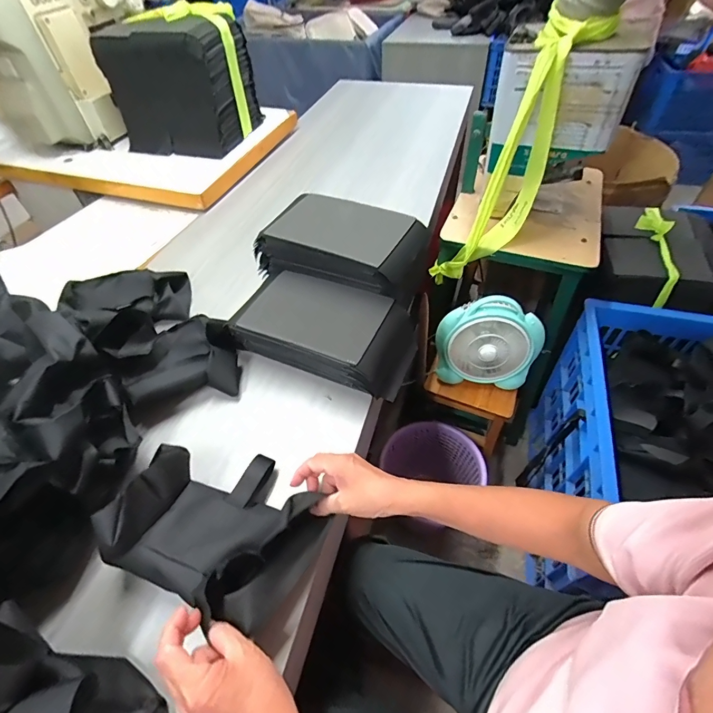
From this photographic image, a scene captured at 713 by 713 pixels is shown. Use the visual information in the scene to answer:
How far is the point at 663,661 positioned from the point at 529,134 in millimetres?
840

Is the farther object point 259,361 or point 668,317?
point 668,317

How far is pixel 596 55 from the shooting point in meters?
0.650

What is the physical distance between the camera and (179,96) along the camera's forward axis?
1017 millimetres

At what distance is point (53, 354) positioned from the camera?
46.4cm

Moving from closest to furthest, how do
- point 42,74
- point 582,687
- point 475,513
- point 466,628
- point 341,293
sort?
point 582,687, point 475,513, point 466,628, point 341,293, point 42,74

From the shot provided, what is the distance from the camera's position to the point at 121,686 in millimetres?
374

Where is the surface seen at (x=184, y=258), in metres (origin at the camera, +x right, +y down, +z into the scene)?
(-0.396, -0.227, 0.894)

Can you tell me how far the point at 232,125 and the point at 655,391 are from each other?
1273mm

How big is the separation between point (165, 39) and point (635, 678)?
4.331ft

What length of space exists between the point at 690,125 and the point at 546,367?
1.968 m

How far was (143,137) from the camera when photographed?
110.6 cm

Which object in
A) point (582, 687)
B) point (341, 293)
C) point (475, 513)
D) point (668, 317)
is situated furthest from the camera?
point (668, 317)

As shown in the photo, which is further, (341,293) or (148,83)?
(148,83)

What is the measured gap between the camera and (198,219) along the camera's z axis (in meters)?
1.002

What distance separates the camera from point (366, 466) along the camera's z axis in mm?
463

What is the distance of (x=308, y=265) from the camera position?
0.661 m

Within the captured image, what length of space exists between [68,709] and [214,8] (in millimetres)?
1361

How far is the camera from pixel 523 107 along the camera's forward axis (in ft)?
2.389

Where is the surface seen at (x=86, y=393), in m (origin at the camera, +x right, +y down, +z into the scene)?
(-0.333, 0.046, 0.478)

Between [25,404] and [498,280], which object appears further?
[498,280]

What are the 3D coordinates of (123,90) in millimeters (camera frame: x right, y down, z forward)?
(-614, -700, 1021)

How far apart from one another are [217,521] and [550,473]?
0.870m
